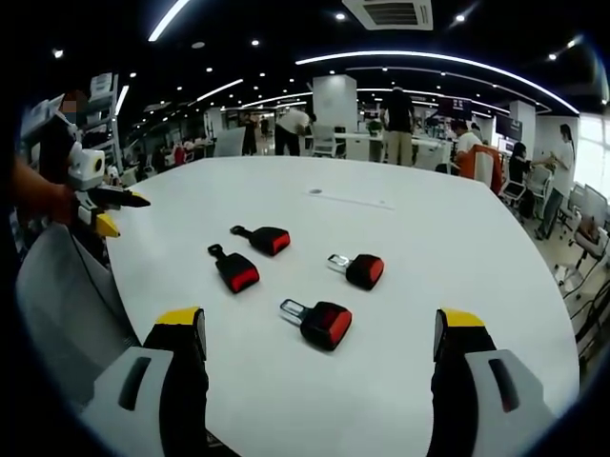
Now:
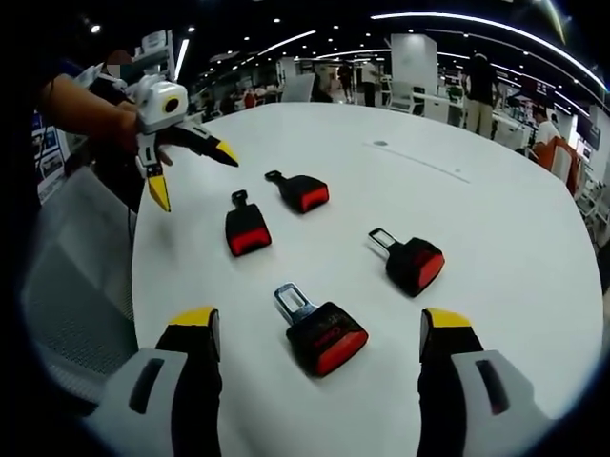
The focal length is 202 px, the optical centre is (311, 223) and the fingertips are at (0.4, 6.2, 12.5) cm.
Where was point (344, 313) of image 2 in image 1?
[333, 304]
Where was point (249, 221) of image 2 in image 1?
[239, 265]
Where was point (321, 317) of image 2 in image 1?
[319, 309]
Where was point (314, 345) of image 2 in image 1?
[322, 325]
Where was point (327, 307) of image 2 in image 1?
[320, 304]
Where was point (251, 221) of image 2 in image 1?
[240, 265]
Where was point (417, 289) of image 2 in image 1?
[371, 285]
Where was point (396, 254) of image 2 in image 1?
[350, 266]
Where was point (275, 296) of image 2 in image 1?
[281, 309]
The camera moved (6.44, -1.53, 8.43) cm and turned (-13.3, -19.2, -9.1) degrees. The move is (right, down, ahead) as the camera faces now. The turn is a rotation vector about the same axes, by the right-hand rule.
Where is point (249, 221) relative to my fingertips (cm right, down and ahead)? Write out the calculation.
In image 1: (239, 265)
Lens distortion: small
Corrected for the turn = (239, 265) rotated by (13.3, 19.2, 9.1) degrees = (308, 210)
Shift in x = 308 - 249 = 59 px
Pixels from centre = 308 - 311 = -3 px
Depth = (focal length * move right - pixels from centre * move ahead) / shift = (202 * 6.44 - (-3) * 8.43) / 59 = (1300.88 - (-25.29)) / 59 = 1326.17 / 59 = 22.5 cm
Right of the camera ~ -7.1 cm
Down from the camera ~ -0.3 cm
From the fingertips = (right, down, depth) - fingertips = (-7.1, -0.3, 22.5) - (0.4, 6.2, 12.5) = (-7.5, -6.5, 10.0) cm
Between the fingers? no
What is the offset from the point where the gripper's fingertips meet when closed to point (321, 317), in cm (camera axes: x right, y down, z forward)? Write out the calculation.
In image 1: (319, 309)
Lens distortion: small
Corrected for the turn = (319, 309) rotated by (13.3, 19.2, 9.1) degrees = (377, 267)
Shift in x = 377 - 321 = 56 px
Pixels from centre = 377 - 311 = 66 px
Depth = (focal length * move right - pixels from centre * move ahead) / shift = (202 * 6.44 - 66 * 8.43) / 56 = (1300.88 - 556.38) / 56 = 744.5 / 56 = 13.3 cm
Right of the camera ~ 0.7 cm
Down from the camera ~ 6.7 cm
From the fingertips = (right, down, depth) - fingertips = (0.7, 6.7, 13.3) - (0.4, 6.2, 12.5) = (0.3, 0.5, 0.8) cm
Between the fingers? maybe
